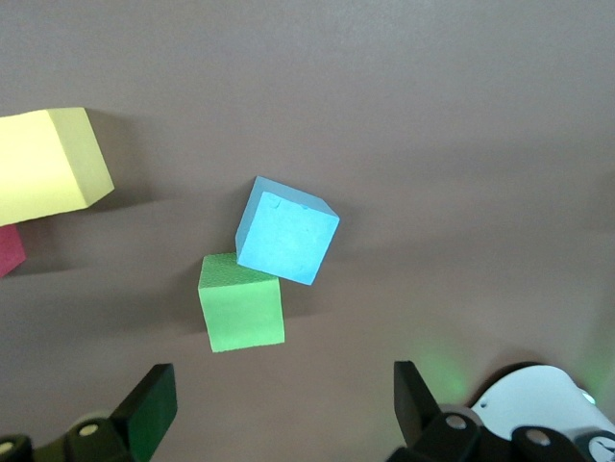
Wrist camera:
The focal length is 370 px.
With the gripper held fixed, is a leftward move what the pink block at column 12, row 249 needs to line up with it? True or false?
false
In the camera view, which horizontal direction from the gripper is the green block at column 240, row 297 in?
left
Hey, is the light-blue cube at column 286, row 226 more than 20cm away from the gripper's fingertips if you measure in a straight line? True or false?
false
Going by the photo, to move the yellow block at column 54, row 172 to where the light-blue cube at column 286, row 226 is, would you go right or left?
right
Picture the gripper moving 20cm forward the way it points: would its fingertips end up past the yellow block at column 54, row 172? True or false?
true
